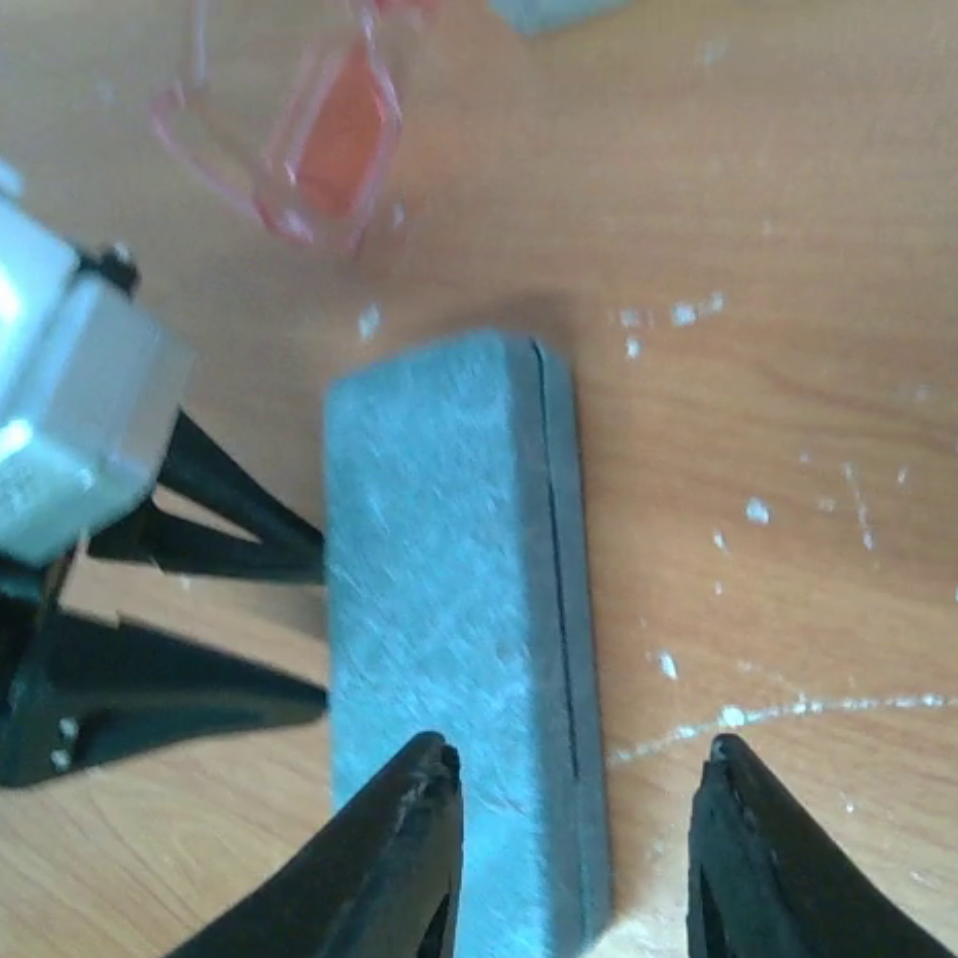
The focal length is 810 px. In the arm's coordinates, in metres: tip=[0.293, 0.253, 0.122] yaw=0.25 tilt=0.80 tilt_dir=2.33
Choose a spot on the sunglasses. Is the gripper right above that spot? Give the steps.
Sunglasses: at (303, 145)
Spot straight below the gripper: (796, 706)
Error right in the image ≈ -0.174 m
Error up in the image ≈ 0.205 m
Image right, in the arm's axes = (cos(yaw), sin(yaw)) = (cos(0.25), sin(0.25)) = (0.969, 0.247)
Image up, in the arm's axes = (-sin(yaw), cos(yaw)) = (-0.247, 0.969)
Move = error right × image right + error up × image up = -0.174 × (0.969, 0.247) + 0.205 × (-0.247, 0.969) = (-0.219, 0.156) m
Target = tip + move = (0.293, 0.253) + (-0.219, 0.156) = (0.074, 0.409) m
Distance to move = √((-0.219)² + 0.156²) = 0.269 m
Lined up (within 0.02 m)? 0.269 ≥ 0.02, so no
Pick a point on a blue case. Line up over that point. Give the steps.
Blue case: at (448, 598)
Spot straight below the gripper: (796, 706)
Error right in the image ≈ -0.078 m
Error up in the image ≈ 0.027 m
Image right, in the arm's axes = (cos(yaw), sin(yaw)) = (cos(0.25), sin(0.25)) = (0.969, 0.247)
Image up, in the arm's axes = (-sin(yaw), cos(yaw)) = (-0.247, 0.969)
Move = error right × image right + error up × image up = -0.078 × (0.969, 0.247) + 0.027 × (-0.247, 0.969) = (-0.082, 0.007) m
Target = tip + move = (0.293, 0.253) + (-0.082, 0.007) = (0.211, 0.260) m
Distance to move = √((-0.082)² + 0.007²) = 0.082 m
Lined up before moving (within 0.02 m)? 0.082 ≥ 0.02, so no
